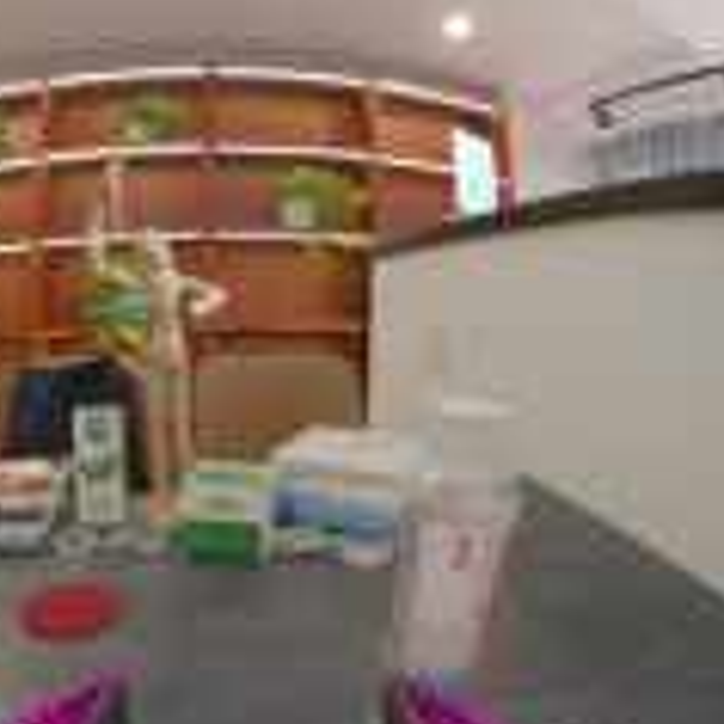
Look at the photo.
Prompt: Find the depth of the point at (254, 346).
(1) 2.61 meters
(2) 5.33 meters
Response: 1

Prompt: What's farther from the viewpoint: the flat packet at (352, 481) or the dark grey table at (236, 708)?
(1) the flat packet
(2) the dark grey table
Response: 1

Prompt: How far off is the point at (475, 604) from whoever took this picture?
(1) 0.03 meters
(2) 0.05 meters
(3) 0.22 meters
(4) 0.11 meters
Response: 3

Prompt: What depth would a depth sensor at the camera report for the point at (365, 174)?
(1) 0.64 meters
(2) 1.31 meters
(3) 2.69 meters
(4) 0.31 meters
Response: 3

Prompt: Which is at a greater distance from the camera, the point at (101, 579) or the point at (168, 217)?
(1) the point at (101, 579)
(2) the point at (168, 217)
Response: 2

Prompt: What's the range from the camera to the point at (21, 358)?
(1) 10.26 meters
(2) 2.25 meters
(3) 6.19 meters
(4) 3.73 meters
Response: 2

